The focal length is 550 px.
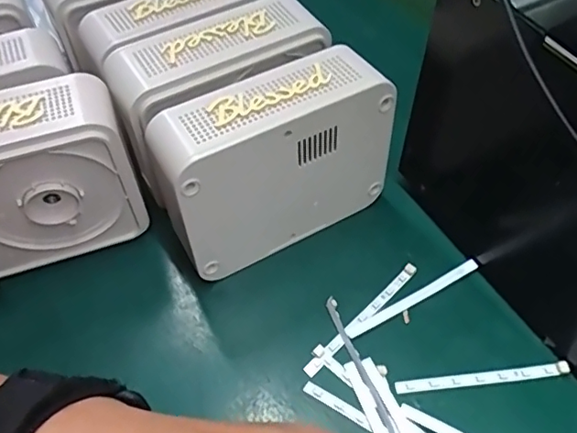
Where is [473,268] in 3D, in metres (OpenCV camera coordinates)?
(0.108, 0.030, 0.318)

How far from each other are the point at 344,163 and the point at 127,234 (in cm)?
13.7

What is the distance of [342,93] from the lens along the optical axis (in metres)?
0.269

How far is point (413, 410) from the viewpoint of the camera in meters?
0.268

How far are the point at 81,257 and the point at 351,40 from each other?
0.296 metres

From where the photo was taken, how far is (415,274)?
31.6cm

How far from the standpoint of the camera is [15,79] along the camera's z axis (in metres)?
0.282

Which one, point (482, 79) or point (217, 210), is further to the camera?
point (482, 79)

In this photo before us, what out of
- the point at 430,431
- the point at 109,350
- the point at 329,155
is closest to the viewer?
the point at 430,431

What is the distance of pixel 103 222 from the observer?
316 mm

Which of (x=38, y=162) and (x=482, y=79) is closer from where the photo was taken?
(x=38, y=162)

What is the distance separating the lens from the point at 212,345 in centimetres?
30.0

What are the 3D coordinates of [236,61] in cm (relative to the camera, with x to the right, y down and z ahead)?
(-2.8, -8.3, 29.3)

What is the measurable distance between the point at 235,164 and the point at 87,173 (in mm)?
83

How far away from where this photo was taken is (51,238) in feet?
1.014

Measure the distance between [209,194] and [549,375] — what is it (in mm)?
196

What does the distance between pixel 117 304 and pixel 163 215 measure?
6.0cm

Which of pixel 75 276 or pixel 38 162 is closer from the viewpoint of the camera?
pixel 38 162

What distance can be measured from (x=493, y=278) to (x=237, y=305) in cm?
14.8

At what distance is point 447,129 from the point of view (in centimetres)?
33.6

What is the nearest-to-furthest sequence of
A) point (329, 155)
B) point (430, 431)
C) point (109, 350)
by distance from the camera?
point (430, 431) → point (329, 155) → point (109, 350)

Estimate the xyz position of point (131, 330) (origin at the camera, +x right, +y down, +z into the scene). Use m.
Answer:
(-0.093, 0.067, 0.323)

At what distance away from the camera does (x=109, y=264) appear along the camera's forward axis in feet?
1.095
